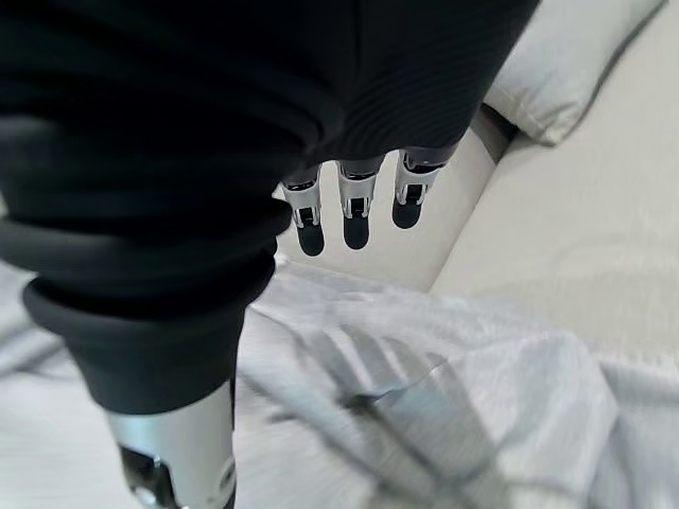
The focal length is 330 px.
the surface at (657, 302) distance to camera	0.276m.
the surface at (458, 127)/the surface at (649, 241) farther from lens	The surface at (649, 241).
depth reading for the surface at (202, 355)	0.060m.
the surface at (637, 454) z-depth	0.176m.
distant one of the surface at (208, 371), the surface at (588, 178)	The surface at (588, 178).
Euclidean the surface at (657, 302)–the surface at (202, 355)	0.368m.
